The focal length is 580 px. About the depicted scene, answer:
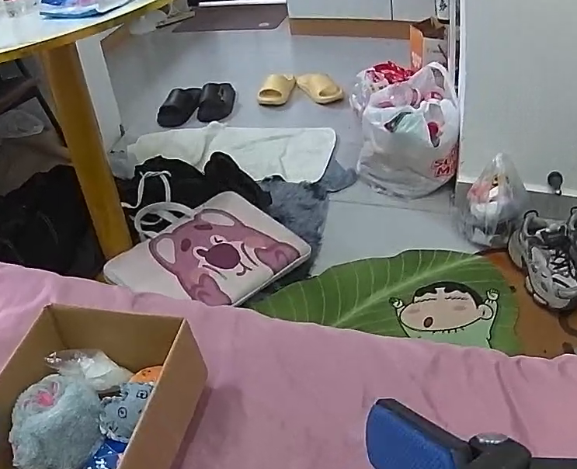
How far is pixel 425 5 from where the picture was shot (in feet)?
7.636

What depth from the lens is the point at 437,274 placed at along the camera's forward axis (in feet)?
4.230

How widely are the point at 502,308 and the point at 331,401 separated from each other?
79.7cm

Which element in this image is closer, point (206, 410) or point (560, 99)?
point (206, 410)

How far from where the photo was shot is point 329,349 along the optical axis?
1.850 feet

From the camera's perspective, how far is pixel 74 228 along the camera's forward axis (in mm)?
1318

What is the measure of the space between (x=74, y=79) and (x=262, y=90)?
1.074 meters

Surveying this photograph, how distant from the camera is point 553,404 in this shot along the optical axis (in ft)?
1.582

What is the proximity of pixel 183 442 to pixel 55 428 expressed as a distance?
4.60 inches

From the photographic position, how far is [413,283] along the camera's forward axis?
1.273m

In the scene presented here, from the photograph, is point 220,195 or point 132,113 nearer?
point 220,195

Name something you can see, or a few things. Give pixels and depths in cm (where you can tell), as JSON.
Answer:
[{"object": "pink bedsheet", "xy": [318, 395], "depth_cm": 52.1}, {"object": "cardboard box", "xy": [154, 380]}, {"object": "fluffy grey-blue plush", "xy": [53, 422], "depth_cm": 43.1}, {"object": "green mat", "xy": [418, 306], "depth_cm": 121.6}]

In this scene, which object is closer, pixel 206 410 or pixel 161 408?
pixel 161 408

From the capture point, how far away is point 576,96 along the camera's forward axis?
4.010 feet

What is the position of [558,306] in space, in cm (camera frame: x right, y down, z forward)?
(58.5, 14.3, 113.5)

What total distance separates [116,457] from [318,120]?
158.2 cm

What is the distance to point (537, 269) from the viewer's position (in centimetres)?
118.8

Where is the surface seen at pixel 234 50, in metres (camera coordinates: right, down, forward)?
(-0.222, -0.832, 2.517)
